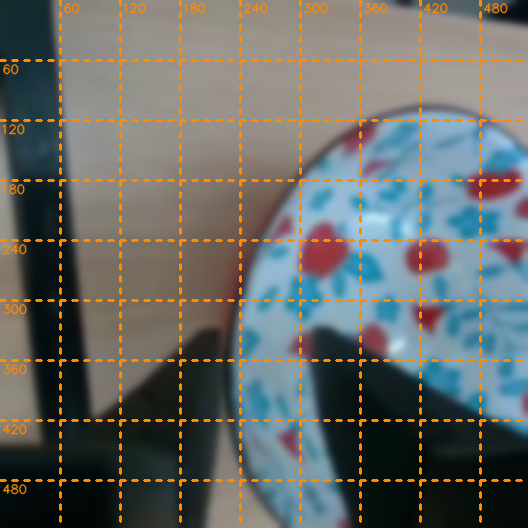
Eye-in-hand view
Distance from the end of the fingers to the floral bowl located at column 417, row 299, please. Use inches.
~2.7 inches

